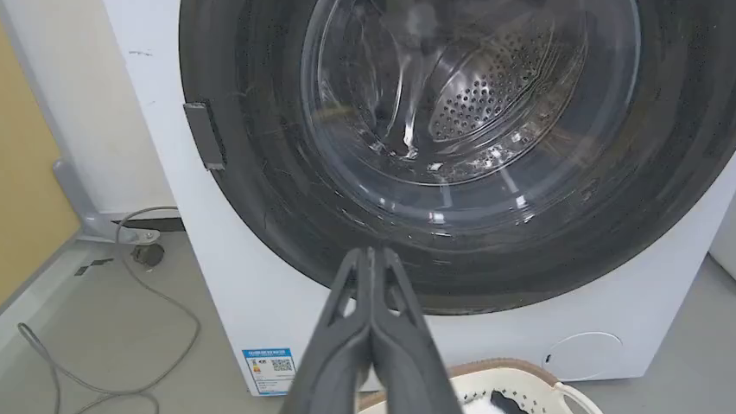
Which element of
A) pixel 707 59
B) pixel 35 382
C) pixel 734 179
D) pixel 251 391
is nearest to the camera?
pixel 707 59

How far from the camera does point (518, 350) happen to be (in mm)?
574

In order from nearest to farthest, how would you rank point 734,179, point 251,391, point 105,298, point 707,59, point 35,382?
point 707,59
point 734,179
point 251,391
point 35,382
point 105,298

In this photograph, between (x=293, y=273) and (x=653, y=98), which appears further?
(x=293, y=273)

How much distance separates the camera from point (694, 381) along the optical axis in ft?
2.055

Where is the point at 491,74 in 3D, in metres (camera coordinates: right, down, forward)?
(0.123, -0.132, 0.427)

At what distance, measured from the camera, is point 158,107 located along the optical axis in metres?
0.403

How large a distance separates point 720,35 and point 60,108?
1154 millimetres

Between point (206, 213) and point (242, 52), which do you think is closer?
point (242, 52)

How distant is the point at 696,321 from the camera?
28.66 inches

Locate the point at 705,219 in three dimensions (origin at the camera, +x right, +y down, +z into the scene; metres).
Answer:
(0.379, 0.013, 0.456)

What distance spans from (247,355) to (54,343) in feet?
1.731

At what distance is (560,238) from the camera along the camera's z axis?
17.25 inches

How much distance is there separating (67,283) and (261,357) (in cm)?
70.0

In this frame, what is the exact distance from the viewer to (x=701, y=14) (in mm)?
324

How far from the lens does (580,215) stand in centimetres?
42.9

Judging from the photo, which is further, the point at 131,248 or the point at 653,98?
the point at 131,248

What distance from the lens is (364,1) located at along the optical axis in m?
0.382

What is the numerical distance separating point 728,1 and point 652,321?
1.315 ft

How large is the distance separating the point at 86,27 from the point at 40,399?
0.712 m

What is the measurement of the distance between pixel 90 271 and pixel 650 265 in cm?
115.7

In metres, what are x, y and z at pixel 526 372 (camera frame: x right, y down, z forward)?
(0.196, 0.206, 0.507)

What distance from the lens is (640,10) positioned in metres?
0.353
